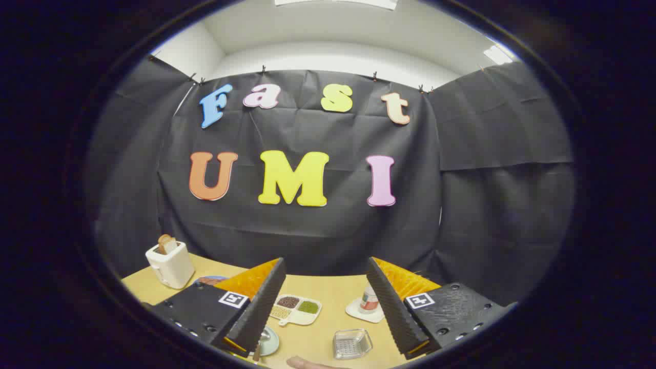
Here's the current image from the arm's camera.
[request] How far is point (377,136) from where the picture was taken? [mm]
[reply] About 913 millimetres.
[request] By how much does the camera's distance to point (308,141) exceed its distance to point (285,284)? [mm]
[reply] About 286 millimetres.
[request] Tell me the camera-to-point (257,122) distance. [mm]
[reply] About 810 millimetres.
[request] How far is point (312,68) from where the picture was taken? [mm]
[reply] About 897 millimetres.
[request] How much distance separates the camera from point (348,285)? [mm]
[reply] About 591 millimetres.
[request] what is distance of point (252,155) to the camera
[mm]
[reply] About 792 millimetres.
